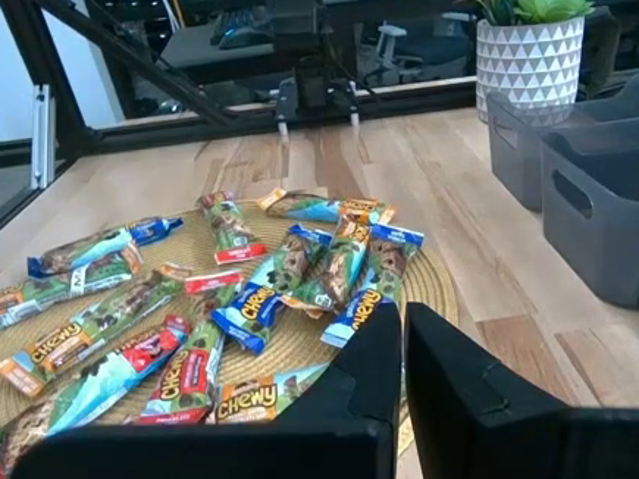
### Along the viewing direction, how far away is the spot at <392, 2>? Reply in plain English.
That's 103.7 centimeters.

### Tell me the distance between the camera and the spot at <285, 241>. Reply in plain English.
It's 38.4 centimeters away.

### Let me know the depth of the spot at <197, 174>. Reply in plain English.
I'd say 61.3 centimeters.

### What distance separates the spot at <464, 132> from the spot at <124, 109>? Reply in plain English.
Looks like 291.5 centimeters.

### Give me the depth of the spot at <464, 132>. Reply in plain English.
That's 61.6 centimeters.

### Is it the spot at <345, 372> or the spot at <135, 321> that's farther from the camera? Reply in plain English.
The more distant is the spot at <135, 321>.

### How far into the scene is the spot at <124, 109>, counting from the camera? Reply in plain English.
The depth is 307.7 centimeters.

